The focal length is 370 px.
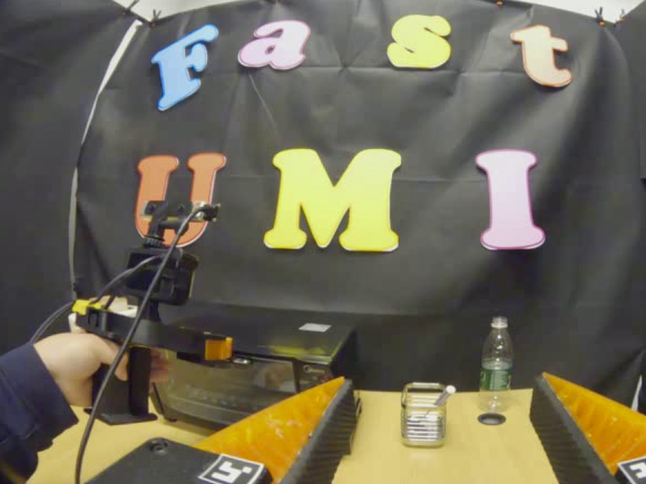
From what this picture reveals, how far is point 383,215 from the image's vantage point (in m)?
0.936

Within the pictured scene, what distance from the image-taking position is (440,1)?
999mm

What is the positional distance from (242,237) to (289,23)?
85.7 centimetres

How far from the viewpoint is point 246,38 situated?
3.546ft

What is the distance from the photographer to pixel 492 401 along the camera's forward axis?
1.959 feet

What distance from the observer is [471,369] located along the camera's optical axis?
81.8 centimetres

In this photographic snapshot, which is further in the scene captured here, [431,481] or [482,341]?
[482,341]

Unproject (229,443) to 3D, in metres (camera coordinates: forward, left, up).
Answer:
(0.097, 0.036, -0.071)

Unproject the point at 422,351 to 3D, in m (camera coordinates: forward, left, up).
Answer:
(0.856, -0.243, -0.321)

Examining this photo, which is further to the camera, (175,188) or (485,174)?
(175,188)

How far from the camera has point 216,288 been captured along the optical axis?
99.3cm

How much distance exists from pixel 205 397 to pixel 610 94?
57.83 inches

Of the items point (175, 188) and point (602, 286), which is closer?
point (602, 286)

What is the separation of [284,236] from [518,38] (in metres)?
1.086

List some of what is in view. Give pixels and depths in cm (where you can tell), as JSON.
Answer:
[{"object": "bottle cap", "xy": [491, 418], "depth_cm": 57.2}, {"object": "green-labelled bottle", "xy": [496, 356], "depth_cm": 59.6}, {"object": "dark sleeve", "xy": [15, 397]}, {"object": "straw", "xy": [448, 392], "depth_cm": 49.9}, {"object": "oven", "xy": [268, 354], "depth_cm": 51.3}]

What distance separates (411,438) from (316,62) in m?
1.175

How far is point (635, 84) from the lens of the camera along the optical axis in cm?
75.0

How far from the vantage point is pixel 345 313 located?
36.04 inches
